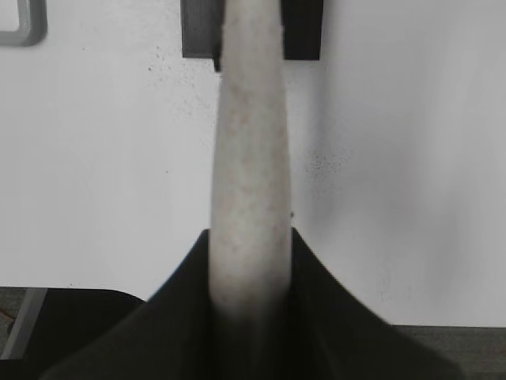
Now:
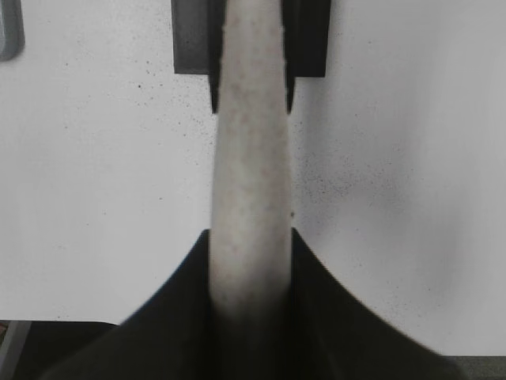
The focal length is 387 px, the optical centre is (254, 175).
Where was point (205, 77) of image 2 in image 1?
[210, 61]
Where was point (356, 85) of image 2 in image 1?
[348, 69]
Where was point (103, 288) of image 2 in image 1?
[114, 259]
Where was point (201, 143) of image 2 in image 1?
[205, 123]
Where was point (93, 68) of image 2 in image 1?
[108, 53]
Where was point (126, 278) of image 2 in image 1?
[135, 249]
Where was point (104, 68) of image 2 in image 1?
[118, 53]
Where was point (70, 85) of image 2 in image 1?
[87, 68]
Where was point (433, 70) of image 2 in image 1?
[418, 55]
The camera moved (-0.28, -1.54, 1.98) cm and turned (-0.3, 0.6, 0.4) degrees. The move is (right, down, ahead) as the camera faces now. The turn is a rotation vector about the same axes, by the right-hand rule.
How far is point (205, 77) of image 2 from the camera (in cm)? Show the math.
Same point in image 1: (210, 61)
Lens distortion: small
With the camera's turn undone = (210, 61) rotated by (0.3, -0.6, -0.4) degrees = (205, 59)
Parallax in y = 59 - 77 = -18 px
Pixels from centre = 59 - 175 = -116 px
Depth = (focal length * move down - pixels from centre * move ahead) / parallax = (387 * (-1.54) - (-116) * 1.98) / (-18) = (-595.98 - (-229.68)) / (-18) = -366.3 / (-18) = 20.4 cm
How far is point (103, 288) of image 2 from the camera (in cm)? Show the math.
Same point in image 1: (114, 259)
Lens distortion: small
With the camera's turn undone = (114, 259) rotated by (0.3, -0.6, -0.4) degrees = (110, 258)
Parallax in y = 258 - 288 = -30 px
Pixels from centre = 258 - 175 = 83 px
Depth = (focal length * move down - pixels from centre * move ahead) / parallax = (387 * (-1.54) - 83 * 1.98) / (-30) = (-595.98 - 164.34) / (-30) = -760.32 / (-30) = 25.3 cm
